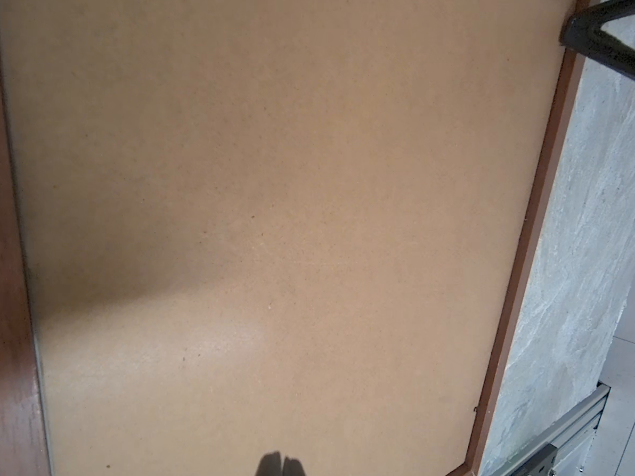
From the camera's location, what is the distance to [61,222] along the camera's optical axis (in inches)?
3.89

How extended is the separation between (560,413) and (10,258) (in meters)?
0.64

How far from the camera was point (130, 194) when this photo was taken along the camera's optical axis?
0.11m

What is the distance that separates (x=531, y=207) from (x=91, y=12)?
28.9cm

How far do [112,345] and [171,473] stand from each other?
0.06 meters

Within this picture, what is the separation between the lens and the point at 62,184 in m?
0.10

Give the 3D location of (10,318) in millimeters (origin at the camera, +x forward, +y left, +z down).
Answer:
(90, 87, 21)

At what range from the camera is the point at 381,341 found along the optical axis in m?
0.21

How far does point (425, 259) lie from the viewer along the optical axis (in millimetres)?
217

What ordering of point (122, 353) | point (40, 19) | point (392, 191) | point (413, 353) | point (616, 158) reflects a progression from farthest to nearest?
point (616, 158) > point (413, 353) > point (392, 191) > point (122, 353) > point (40, 19)

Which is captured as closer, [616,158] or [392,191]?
[392,191]

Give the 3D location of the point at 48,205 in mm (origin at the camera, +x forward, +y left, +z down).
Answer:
(96, 79, -9)

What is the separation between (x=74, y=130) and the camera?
0.317ft

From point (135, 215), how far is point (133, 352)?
0.05 m

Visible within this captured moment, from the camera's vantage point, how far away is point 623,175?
1.417ft

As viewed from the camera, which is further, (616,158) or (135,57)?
(616,158)

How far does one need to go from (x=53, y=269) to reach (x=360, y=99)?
131 mm

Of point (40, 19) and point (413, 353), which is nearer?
point (40, 19)

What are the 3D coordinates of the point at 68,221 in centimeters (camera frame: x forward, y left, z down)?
(10.0, 7.5, -0.5)

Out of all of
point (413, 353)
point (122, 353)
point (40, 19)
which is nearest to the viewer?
point (40, 19)

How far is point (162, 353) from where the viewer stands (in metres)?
0.13

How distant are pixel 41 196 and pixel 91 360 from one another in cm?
5.3

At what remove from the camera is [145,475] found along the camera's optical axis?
5.16 inches
